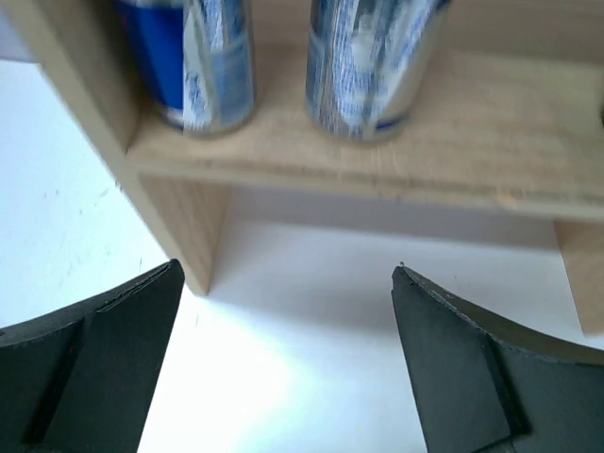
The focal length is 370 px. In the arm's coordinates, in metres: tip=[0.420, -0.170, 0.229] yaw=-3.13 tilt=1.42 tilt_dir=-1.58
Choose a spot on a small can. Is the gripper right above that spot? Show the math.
Small can: pixel (370, 47)
Going straight down, the gripper lands at: (276, 368)
Gap right in the picture ≈ 0.027 m
Gap up in the picture ≈ 0.068 m
Picture right, in the arm's axes = (cos(yaw), sin(yaw)) = (cos(-3.13), sin(-3.13)) = (-1.000, -0.012)
Picture up, in the arm's axes = (-sin(yaw), cos(yaw)) = (0.012, -1.000)
Move = gap right · picture right + gap up · picture up = 0.027 · (-1.000, -0.012) + 0.068 · (0.012, -1.000) = (-0.026, -0.068) m
Target = tip + move = (0.420, -0.170) + (-0.026, -0.068) = (0.394, -0.238) m
Distance to move = √((-0.026)² + (-0.068)²) = 0.073 m
Lined up (within 0.02 m)? 0.073 ≥ 0.02, so no
